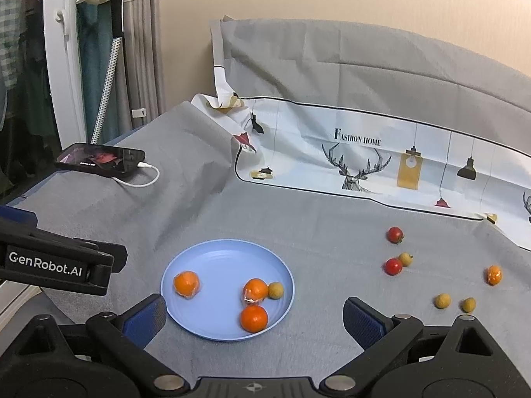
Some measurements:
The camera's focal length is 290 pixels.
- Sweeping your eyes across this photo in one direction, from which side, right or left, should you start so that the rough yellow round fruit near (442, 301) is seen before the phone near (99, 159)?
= right
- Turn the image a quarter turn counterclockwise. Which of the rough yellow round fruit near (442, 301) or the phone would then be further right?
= the rough yellow round fruit
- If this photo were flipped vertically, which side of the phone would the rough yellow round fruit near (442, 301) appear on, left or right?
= right
